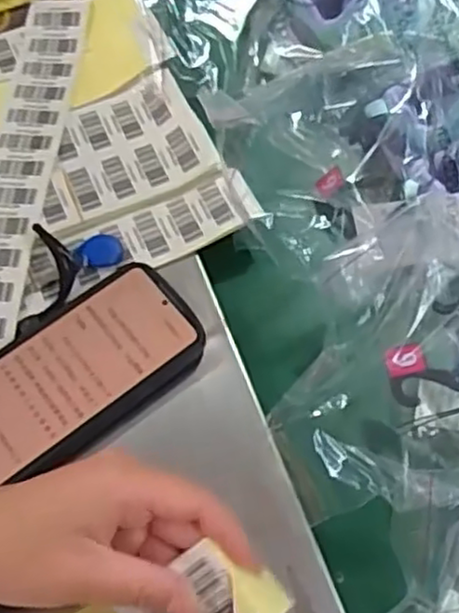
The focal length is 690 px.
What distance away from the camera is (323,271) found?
439mm

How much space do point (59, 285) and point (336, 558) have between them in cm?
25.4

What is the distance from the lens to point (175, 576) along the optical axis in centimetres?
32.2

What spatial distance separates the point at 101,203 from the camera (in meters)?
0.509

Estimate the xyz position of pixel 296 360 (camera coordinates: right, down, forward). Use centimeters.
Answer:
(4.7, 3.7, 47.3)

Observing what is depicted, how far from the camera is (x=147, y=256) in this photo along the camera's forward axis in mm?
490

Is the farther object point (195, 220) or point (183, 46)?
point (183, 46)

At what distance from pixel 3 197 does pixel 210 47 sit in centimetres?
19.5

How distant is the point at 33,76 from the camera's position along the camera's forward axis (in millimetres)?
568

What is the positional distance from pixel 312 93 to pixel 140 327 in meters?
0.224

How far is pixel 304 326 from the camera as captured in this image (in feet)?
1.577

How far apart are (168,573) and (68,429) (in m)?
0.136

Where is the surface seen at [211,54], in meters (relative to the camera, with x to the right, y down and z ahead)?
(-0.012, -0.197, 0.553)

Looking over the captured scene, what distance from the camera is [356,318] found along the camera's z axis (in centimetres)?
45.3

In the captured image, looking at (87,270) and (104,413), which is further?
(87,270)

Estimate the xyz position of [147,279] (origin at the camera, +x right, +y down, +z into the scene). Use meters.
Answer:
(-0.053, -0.018, 0.472)

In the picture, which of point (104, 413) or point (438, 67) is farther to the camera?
point (438, 67)

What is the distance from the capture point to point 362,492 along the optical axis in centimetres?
38.8

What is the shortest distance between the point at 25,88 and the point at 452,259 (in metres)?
0.353

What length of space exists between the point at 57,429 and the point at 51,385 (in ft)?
0.097

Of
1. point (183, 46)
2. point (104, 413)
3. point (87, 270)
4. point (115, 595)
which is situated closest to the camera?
point (115, 595)

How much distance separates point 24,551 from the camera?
31.1 cm

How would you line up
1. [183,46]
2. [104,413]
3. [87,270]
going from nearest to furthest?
[104,413], [87,270], [183,46]
